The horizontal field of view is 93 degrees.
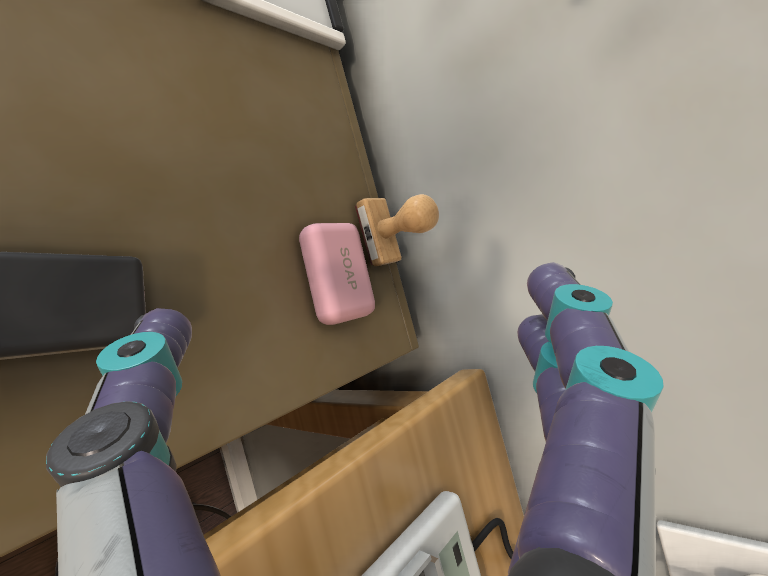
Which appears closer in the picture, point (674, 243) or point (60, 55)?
point (60, 55)

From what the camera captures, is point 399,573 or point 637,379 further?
point 399,573

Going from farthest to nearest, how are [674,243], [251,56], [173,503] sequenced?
[251,56] → [674,243] → [173,503]

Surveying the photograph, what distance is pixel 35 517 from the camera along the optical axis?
6.50 inches

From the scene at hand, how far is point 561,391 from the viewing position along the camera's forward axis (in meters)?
0.092

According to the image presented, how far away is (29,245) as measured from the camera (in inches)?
7.11

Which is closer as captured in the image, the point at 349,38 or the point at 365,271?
the point at 365,271

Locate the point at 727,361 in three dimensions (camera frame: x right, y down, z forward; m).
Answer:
(0.224, 0.048, 0.238)

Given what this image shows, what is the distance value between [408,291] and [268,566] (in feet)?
0.913

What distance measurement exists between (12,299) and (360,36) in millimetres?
386

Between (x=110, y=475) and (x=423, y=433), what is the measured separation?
9.80 inches

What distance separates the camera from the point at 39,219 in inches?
7.28

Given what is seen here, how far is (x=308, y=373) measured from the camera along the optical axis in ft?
0.901

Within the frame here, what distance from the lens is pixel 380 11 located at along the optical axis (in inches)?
14.45

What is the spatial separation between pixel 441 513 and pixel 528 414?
0.132m

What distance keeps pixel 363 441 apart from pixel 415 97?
31.6cm

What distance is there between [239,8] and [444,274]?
0.930 ft

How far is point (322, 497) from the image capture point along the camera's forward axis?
215 mm

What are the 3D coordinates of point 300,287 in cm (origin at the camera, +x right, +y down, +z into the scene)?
(-6.5, 0.0, 28.4)

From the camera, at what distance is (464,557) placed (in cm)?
26.3

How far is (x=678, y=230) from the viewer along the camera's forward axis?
242mm

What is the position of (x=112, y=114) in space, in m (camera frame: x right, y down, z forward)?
(-0.161, -0.103, 0.216)

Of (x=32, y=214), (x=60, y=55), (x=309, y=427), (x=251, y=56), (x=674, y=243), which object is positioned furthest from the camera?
(x=309, y=427)
